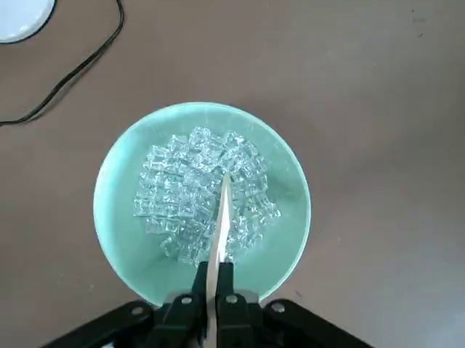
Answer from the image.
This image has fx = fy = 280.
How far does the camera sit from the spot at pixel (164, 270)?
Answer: 302 millimeters.
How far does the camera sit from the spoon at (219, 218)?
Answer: 171 millimeters.
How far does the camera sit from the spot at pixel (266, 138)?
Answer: 256 millimeters.
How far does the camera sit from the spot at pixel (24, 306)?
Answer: 377 millimeters.
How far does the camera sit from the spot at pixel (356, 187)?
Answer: 345 millimeters.
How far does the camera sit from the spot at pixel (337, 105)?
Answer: 336 millimeters.
